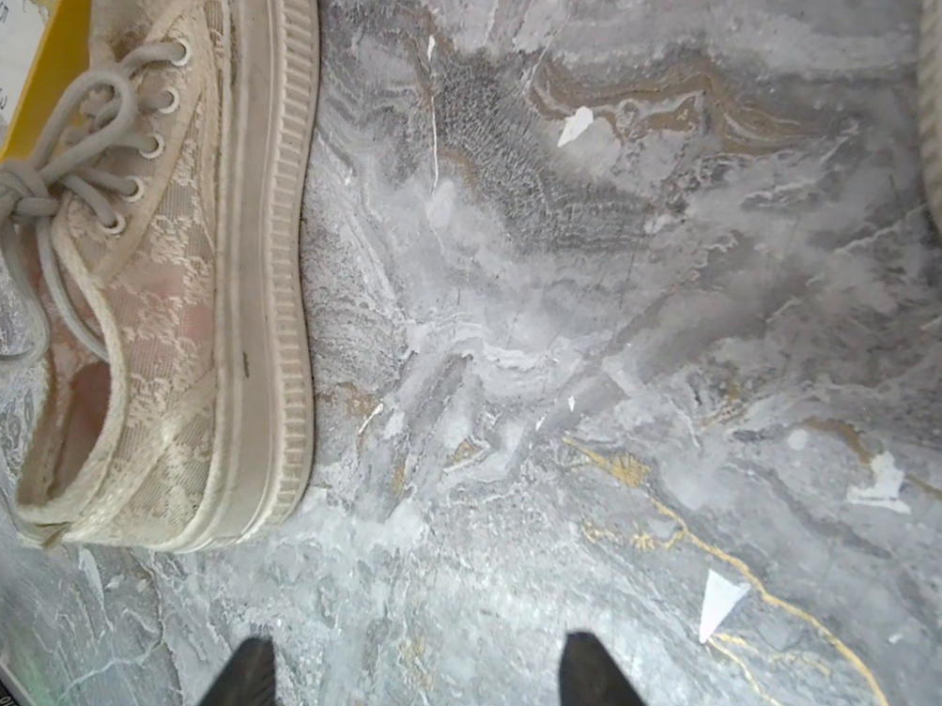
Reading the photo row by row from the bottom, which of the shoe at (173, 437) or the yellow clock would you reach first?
the shoe
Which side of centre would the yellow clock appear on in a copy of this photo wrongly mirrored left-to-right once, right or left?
right
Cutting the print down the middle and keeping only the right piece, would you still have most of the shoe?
no
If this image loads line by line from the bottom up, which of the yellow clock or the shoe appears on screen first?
the shoe
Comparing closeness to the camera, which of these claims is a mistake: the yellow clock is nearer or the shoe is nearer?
the yellow clock is nearer
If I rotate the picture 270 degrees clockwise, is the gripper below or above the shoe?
above
